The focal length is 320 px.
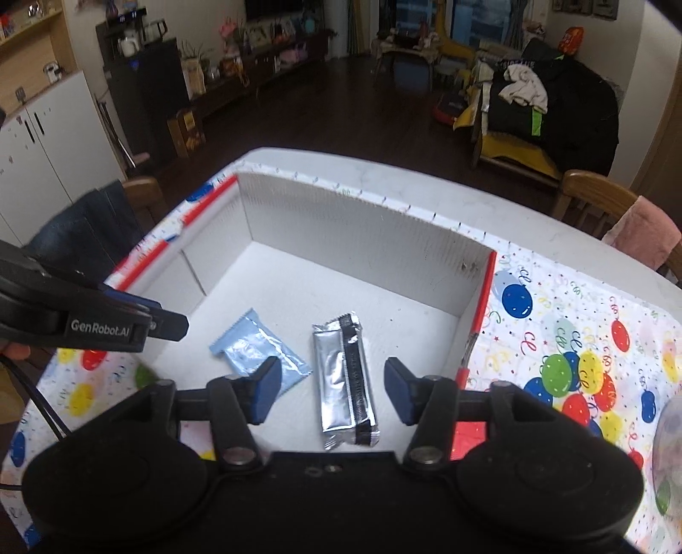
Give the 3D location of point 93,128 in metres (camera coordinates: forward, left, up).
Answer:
(1.278, 1.421, 0.959)

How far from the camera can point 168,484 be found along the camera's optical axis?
4.3cm

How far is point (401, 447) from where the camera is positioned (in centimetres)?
25.1

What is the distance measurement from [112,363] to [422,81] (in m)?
3.747

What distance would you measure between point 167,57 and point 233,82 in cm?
81.4

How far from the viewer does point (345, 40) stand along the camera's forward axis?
11.219 feet

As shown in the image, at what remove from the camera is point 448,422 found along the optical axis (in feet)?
0.229

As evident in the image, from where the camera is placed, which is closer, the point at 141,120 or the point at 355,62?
the point at 141,120

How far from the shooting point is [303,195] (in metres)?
0.310

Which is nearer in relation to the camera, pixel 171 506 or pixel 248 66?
pixel 171 506

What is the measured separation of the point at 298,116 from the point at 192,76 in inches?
37.08

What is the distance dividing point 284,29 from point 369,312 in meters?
4.072

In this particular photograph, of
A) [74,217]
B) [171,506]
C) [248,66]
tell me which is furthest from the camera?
[248,66]

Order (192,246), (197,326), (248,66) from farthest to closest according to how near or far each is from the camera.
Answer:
(248,66), (197,326), (192,246)

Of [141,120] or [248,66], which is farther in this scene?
[248,66]

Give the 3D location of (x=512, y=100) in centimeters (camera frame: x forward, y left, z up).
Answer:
(124.7, -92.9, 99.2)

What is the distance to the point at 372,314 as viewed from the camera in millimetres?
335

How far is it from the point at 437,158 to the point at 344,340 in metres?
1.891

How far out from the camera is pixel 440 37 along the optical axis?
3.006m

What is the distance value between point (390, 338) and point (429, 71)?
345.6 centimetres

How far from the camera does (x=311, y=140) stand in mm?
1998

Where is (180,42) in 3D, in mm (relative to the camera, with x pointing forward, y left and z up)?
(1810, 1298, 2086)

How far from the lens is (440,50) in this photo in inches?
123.89
